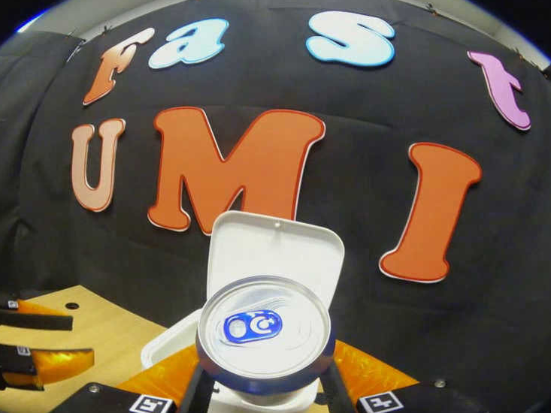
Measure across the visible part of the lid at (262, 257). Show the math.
True size ≈ 18.9 cm
Edges: (209, 253), (341, 263)
Size in the image = sqrt((341 - 209)^2 + (263 - 253)^2) = 132 px
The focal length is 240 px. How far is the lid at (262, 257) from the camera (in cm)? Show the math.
Depth = focal length * true size / size in the image = 240 * 18.9 / 132 = 34.4 cm
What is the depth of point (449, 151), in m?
0.311
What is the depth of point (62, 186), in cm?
58.5
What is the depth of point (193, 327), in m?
0.338
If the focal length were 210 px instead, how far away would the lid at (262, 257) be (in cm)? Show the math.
Depth = focal length * true size / size in the image = 210 * 18.9 / 132 = 30.1 cm
